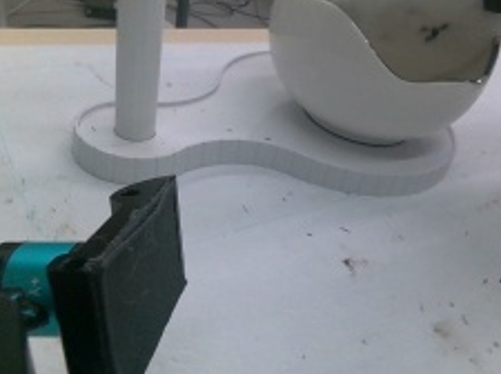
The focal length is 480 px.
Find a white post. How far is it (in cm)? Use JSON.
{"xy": [141, 54], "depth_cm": 21.8}
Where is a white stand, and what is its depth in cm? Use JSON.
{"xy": [205, 139], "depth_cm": 25.6}
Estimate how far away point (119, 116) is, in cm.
23.5
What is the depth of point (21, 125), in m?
0.247
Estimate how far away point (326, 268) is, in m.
0.221
